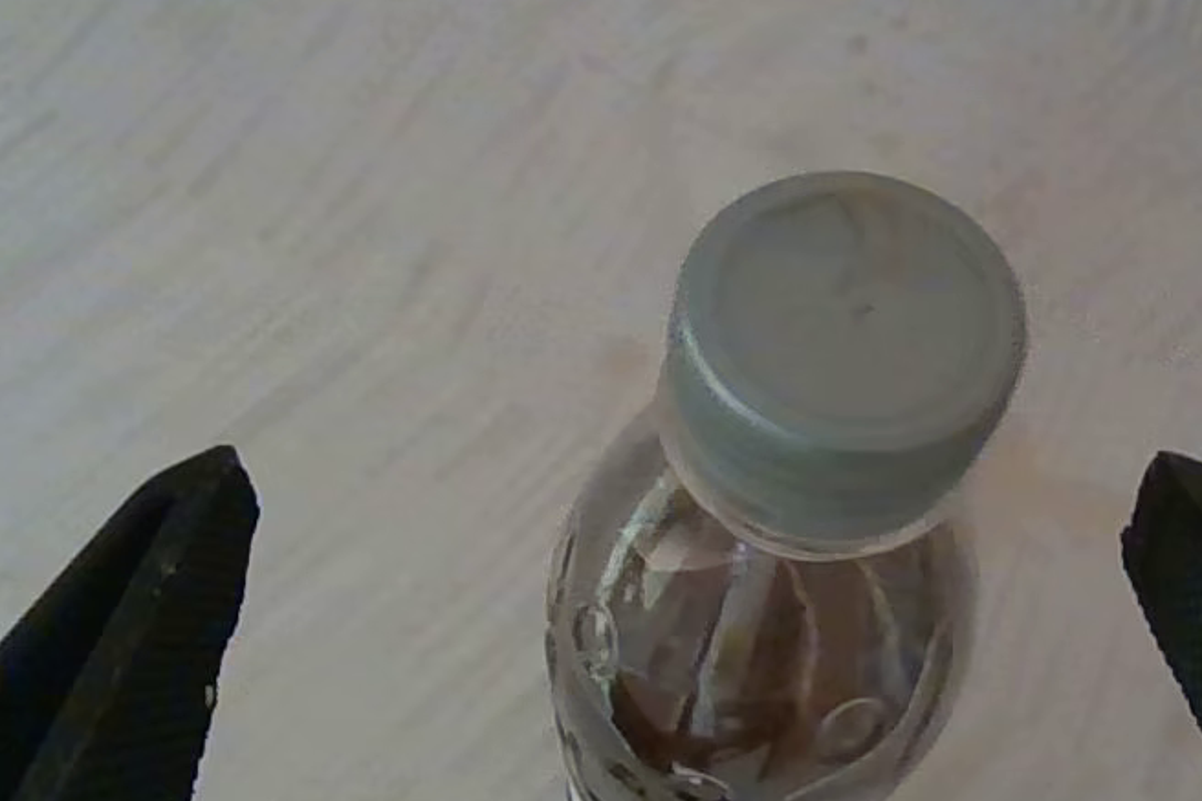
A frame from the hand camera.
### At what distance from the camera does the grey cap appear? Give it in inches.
4.0 inches

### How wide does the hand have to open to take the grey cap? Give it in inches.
1.2 inches

